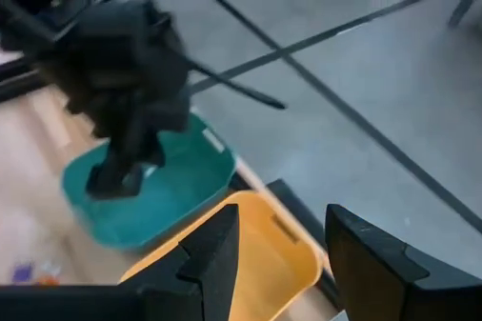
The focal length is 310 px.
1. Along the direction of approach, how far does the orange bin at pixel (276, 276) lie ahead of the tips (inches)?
That'd be 9.5 inches.
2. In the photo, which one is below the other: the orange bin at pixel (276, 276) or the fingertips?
The orange bin at pixel (276, 276) appears below the fingertips in the photo.
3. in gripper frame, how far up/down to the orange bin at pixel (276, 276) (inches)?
You'd move 8.8 inches down.
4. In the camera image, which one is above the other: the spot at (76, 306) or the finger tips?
In the camera image, the finger tips are above the spot at (76, 306).
